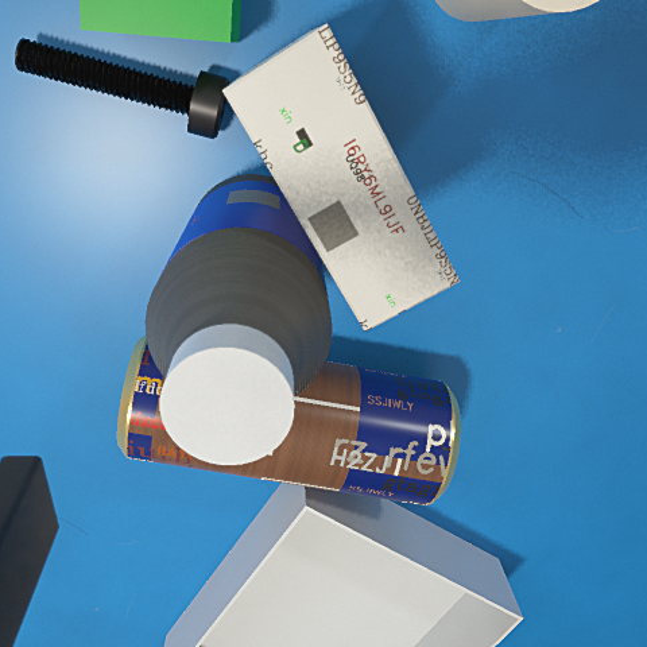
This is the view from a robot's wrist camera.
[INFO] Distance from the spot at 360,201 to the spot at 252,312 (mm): 40 millimetres
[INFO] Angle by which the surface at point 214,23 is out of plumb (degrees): 90 degrees
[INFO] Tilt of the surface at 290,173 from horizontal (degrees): 0 degrees
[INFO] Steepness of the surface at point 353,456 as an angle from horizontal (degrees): 7 degrees
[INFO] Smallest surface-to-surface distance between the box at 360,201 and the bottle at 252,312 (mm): 5 millimetres
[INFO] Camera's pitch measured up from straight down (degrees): 23 degrees
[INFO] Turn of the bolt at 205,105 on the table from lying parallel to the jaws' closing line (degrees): 16 degrees
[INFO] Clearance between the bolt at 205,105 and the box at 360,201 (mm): 6 millimetres
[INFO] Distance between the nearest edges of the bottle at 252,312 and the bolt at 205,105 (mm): 17 millimetres
